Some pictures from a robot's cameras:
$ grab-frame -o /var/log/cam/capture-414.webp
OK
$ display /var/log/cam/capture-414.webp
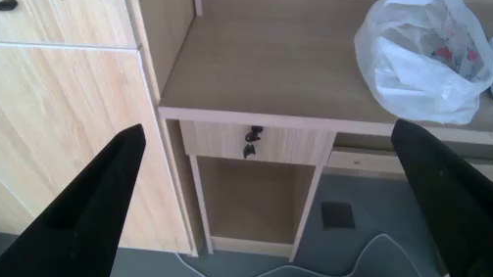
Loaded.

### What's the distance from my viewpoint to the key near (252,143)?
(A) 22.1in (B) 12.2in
(A) 22.1in

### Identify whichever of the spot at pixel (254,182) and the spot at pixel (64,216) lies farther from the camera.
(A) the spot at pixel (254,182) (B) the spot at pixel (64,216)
(A) the spot at pixel (254,182)

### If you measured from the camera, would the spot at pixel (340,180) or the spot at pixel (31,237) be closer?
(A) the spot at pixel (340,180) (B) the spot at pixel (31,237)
(B) the spot at pixel (31,237)

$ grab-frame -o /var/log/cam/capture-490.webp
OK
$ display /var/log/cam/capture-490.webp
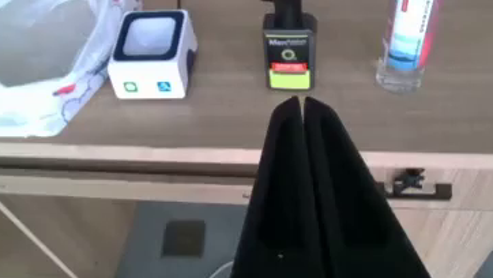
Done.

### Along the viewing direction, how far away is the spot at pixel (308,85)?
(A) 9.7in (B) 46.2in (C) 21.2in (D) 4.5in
(C) 21.2in

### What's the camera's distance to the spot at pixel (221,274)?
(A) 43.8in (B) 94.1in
(A) 43.8in

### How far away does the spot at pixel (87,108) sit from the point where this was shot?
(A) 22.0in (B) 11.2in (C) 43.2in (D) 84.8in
(A) 22.0in

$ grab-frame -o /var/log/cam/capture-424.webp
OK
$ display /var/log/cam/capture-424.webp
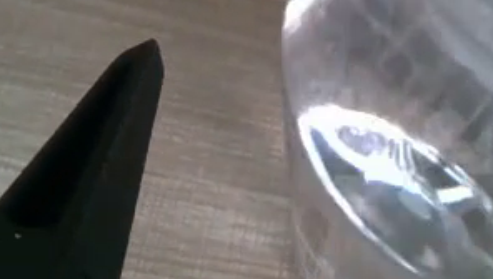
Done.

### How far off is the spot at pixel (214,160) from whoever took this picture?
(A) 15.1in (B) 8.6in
(B) 8.6in

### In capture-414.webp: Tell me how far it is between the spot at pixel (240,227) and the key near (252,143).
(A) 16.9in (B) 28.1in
(A) 16.9in

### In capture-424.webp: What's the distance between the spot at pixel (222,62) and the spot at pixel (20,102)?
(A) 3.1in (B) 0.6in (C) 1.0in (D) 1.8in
(A) 3.1in

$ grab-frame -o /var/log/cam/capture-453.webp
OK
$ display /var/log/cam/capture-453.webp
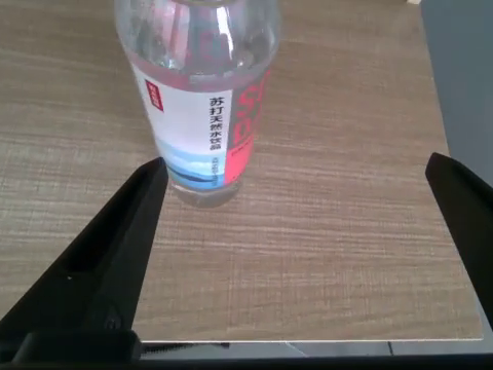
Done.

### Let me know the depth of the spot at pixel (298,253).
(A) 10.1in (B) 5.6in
(A) 10.1in

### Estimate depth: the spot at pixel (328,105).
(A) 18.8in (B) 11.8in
(B) 11.8in

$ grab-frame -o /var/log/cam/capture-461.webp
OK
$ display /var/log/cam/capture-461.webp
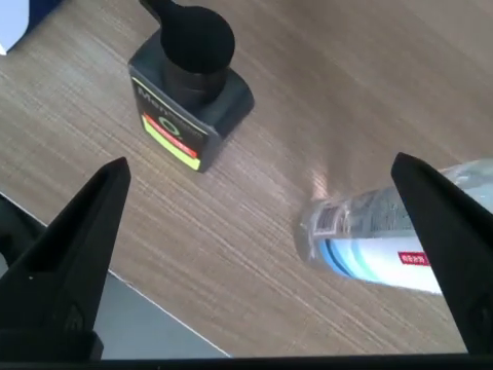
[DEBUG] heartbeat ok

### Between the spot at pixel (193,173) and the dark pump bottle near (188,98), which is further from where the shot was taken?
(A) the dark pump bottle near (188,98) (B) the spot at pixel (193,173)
(B) the spot at pixel (193,173)

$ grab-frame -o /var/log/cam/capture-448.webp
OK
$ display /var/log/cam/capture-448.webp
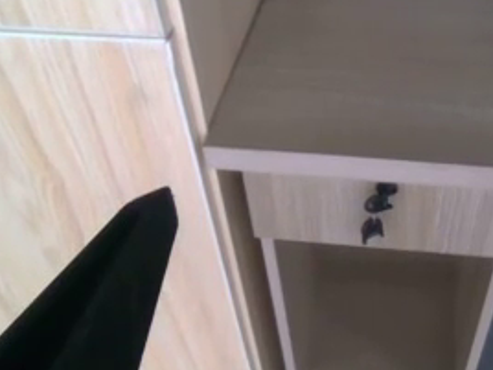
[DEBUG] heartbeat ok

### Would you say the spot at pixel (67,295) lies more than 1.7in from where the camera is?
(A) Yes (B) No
(A) Yes

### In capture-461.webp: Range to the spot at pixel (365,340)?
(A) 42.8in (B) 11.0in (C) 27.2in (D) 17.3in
(B) 11.0in

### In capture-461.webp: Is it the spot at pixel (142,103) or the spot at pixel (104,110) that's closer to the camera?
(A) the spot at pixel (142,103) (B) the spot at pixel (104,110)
(A) the spot at pixel (142,103)

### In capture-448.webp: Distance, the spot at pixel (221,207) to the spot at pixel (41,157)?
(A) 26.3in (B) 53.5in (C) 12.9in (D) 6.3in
(D) 6.3in

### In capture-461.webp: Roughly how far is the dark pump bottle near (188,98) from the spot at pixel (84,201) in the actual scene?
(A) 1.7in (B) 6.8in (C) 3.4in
(C) 3.4in

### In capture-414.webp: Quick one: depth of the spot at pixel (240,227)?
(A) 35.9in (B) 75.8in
(A) 35.9in

